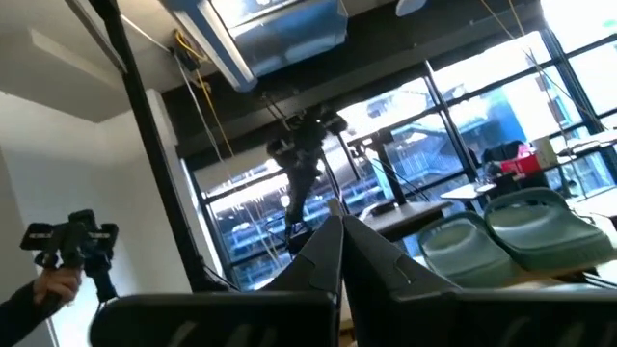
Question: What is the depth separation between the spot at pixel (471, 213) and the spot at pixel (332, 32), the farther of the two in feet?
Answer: 9.2

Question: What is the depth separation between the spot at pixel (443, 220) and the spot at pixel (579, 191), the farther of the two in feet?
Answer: 8.8

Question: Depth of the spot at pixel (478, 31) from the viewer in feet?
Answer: 11.9

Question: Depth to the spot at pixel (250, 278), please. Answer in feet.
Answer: 11.9

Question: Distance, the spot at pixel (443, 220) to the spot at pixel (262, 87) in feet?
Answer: 11.3

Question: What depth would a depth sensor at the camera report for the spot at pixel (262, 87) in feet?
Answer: 12.1

